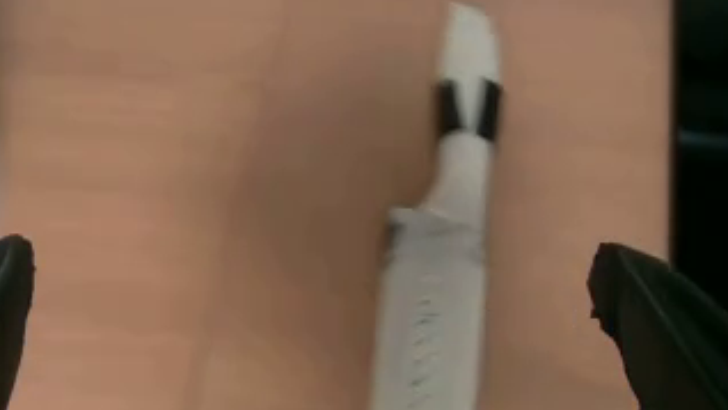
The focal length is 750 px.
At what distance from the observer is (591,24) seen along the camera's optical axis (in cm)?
43.7

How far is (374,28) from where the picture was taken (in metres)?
0.442

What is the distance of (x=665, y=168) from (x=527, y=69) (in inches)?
3.42

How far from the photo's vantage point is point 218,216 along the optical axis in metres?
0.378

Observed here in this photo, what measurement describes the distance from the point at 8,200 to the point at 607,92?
0.321m

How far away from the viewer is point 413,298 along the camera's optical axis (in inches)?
13.65

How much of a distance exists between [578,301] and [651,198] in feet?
0.220

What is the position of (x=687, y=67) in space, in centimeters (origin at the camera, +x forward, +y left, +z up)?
(41.4, -16.2, 6.8)

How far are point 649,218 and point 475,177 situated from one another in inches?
3.30

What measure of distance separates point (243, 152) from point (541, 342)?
17.8cm

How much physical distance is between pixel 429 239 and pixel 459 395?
0.077 m

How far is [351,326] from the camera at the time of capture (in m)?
0.345

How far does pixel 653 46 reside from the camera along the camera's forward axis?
0.426 meters

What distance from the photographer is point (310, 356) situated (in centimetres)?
33.8

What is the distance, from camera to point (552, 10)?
1.453ft

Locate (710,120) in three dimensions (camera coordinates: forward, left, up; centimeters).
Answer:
(39.7, -16.8, 4.0)

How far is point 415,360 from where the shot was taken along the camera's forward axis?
329 mm

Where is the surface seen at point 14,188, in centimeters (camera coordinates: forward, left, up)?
(38.6, 19.0, 0.9)
